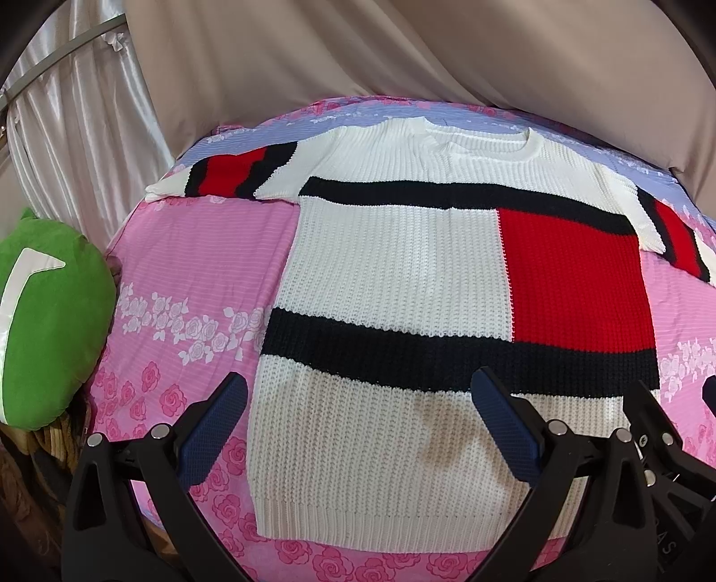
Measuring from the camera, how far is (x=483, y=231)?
275mm

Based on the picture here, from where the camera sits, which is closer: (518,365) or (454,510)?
(454,510)

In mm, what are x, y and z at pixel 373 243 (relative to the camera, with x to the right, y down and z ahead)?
(18, -53, 287)

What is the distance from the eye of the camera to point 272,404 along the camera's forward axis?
20.9cm

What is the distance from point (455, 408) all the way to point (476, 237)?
0.18m

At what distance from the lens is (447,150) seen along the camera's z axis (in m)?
0.35

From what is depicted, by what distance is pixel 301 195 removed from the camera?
0.34 metres

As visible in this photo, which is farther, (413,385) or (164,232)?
(164,232)

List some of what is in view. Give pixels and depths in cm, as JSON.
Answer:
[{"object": "pink rose-print bedsheet", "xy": [178, 278], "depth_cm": 31.3}, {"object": "knitted sweater", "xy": [394, 286], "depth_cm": 25.6}]

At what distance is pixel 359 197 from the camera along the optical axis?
1.051 feet

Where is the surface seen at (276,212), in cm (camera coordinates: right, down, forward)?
(-10.7, -10.9, 34.7)

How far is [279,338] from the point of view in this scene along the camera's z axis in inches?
9.45

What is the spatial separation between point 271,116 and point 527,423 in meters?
0.75

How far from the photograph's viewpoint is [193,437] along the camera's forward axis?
6.6cm

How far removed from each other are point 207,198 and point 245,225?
5.27 inches

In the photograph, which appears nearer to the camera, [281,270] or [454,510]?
[454,510]

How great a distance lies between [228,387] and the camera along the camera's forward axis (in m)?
0.09

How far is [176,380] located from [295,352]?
0.15 metres
